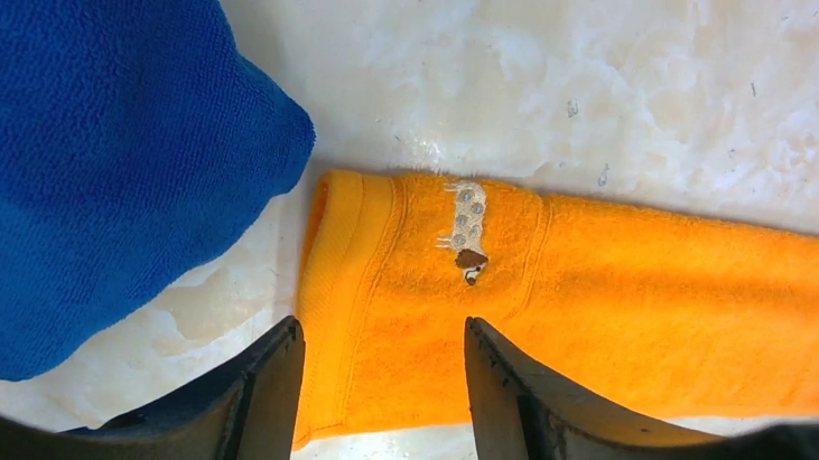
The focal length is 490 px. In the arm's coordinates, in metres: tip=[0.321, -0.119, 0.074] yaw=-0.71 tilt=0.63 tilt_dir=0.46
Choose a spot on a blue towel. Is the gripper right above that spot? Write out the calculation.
Blue towel: at (106, 143)
Spot straight below the gripper: (350, 281)
Error right in the picture ≈ -0.069 m
Error up in the picture ≈ 0.057 m
Picture right, in the arm's axes = (cos(yaw), sin(yaw)) = (cos(-0.71), sin(-0.71)) = (0.758, -0.652)
Picture up, in the arm's axes = (-sin(yaw), cos(yaw)) = (0.652, 0.758)
Move = error right × picture right + error up × picture up = -0.069 × (0.758, -0.652) + 0.057 × (0.652, 0.758) = (-0.015, 0.088) m
New position = tip + move = (0.321, -0.119) + (-0.015, 0.088) = (0.306, -0.031) m
Distance to move = √((-0.015)² + 0.088²) = 0.089 m
Lined up (within 0.02 m)? 0.089 ≥ 0.02, so no
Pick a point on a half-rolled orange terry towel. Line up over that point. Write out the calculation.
Half-rolled orange terry towel: at (683, 311)
Spot straight below the gripper: (350, 281)
Error right in the picture ≈ 0.187 m
Error up in the picture ≈ -0.036 m
Picture right, in the arm's axes = (cos(yaw), sin(yaw)) = (cos(-0.71), sin(-0.71)) = (0.758, -0.652)
Picture up, in the arm's axes = (-sin(yaw), cos(yaw)) = (0.652, 0.758)
Move = error right × picture right + error up × picture up = 0.187 × (0.758, -0.652) + (-0.036) × (0.652, 0.758) = (0.118, -0.149) m
New position = tip + move = (0.321, -0.119) + (0.118, -0.149) = (0.439, -0.268) m
Distance to move = √(0.118² + (-0.149)²) = 0.190 m
Lined up to begin with (within 0.02 m)? 0.190 ≥ 0.02, so no
